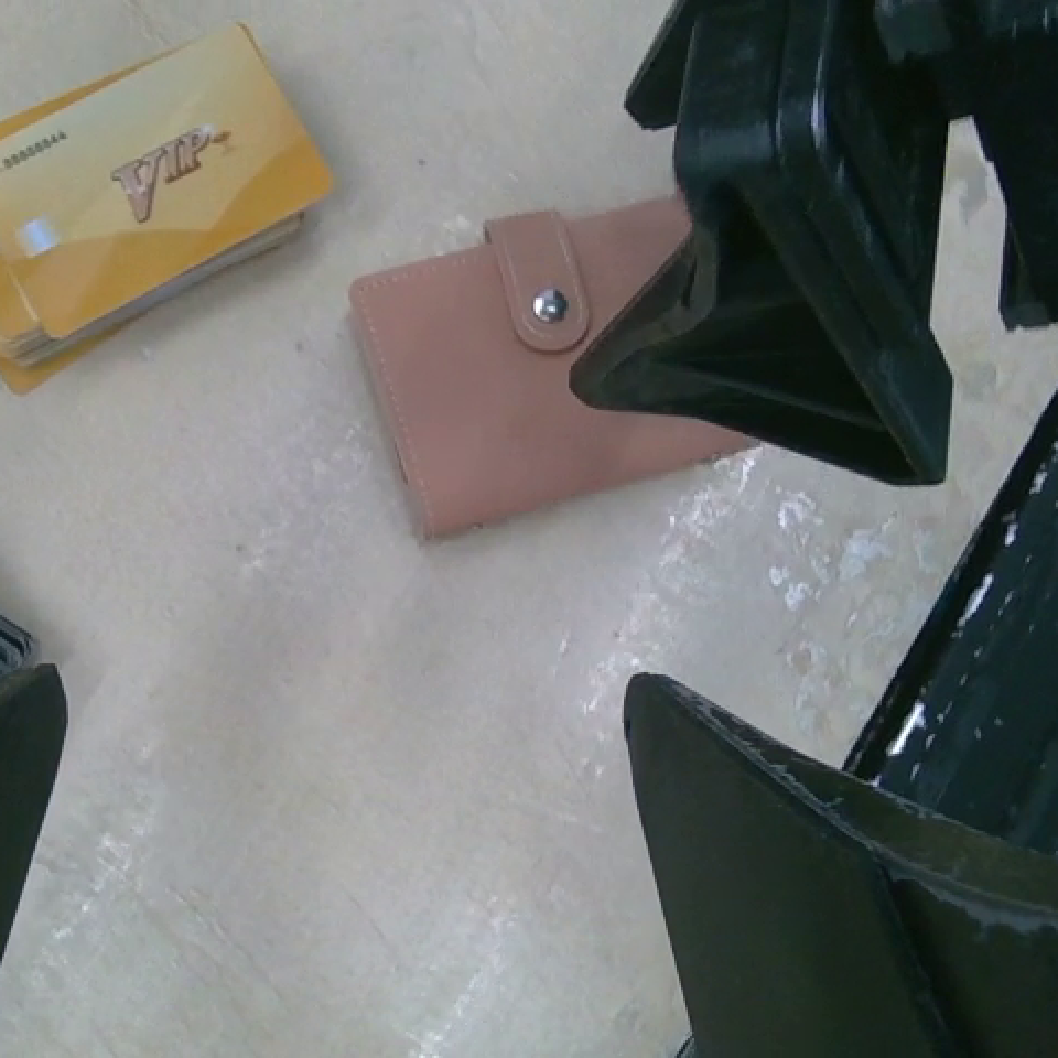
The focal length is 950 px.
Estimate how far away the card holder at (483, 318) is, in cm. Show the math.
Real size: about 8.0 cm
Edges: (507, 219), (585, 492)
Size in pixels = sqrt((585 - 507)^2 + (492 - 219)^2) = 284 px
Depth = focal length * real size / size in pixels = 950 * 8.0 / 284 = 26.8 cm
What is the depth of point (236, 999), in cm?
26.2
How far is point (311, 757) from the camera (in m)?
0.269
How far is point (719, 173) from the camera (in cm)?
11.3
